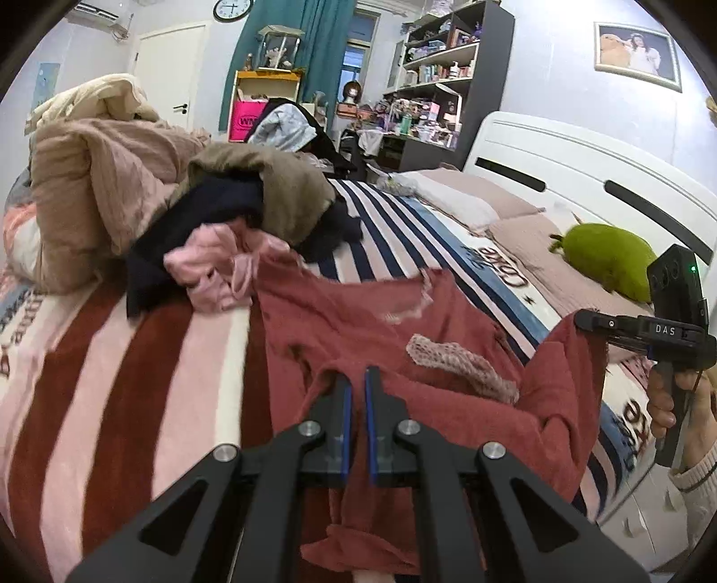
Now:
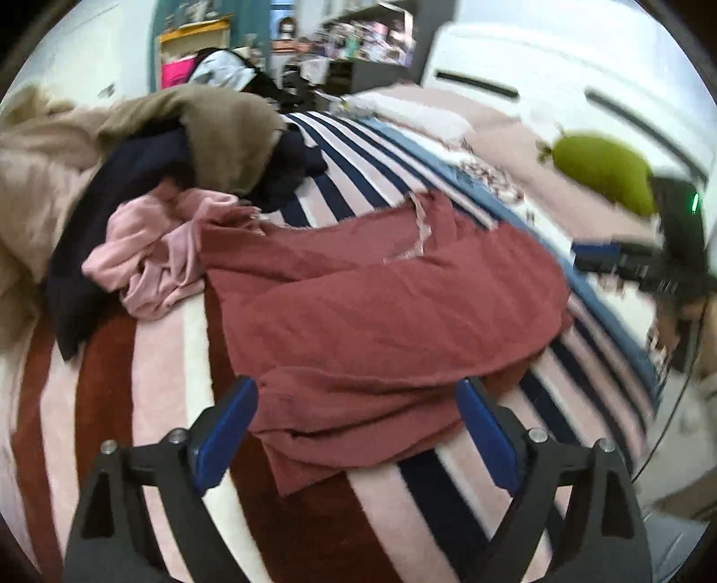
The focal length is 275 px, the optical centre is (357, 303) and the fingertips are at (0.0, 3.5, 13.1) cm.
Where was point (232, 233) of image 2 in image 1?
[281, 269]
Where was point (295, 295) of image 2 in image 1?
[319, 323]
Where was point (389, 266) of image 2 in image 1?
[391, 320]
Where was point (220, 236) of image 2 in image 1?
[272, 269]
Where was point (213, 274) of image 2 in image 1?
[261, 294]
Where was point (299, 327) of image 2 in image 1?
[318, 346]
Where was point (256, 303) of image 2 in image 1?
[289, 322]
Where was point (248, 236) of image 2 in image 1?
[291, 274]
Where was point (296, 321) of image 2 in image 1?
[317, 341]
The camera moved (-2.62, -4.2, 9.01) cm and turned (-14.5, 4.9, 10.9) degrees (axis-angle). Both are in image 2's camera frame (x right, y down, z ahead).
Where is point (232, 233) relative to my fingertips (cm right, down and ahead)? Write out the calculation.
Match in image 1: (281, 269)
Lens distortion: too large to triangulate
Estimated depth ≈ 22.9 cm
Right of the camera ≈ -11.5 cm
Down from the camera ≈ -6.5 cm
From the fingertips = (right, down, depth) - fingertips = (-11.5, -6.5, 22.9) - (0.0, 3.5, 13.1) = (-11.5, -10.0, 9.8) cm
Between the fingers? no
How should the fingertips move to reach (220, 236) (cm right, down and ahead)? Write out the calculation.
Match in image 1: (272, 269)
Lens distortion: too large to triangulate
Estimated depth ≈ 22.6 cm
Right of the camera ≈ -12.7 cm
Down from the camera ≈ -6.2 cm
From the fingertips = (right, down, depth) - fingertips = (-12.7, -6.2, 22.6) - (0.0, 3.5, 13.1) = (-12.7, -9.7, 9.5) cm
Between the fingers? no
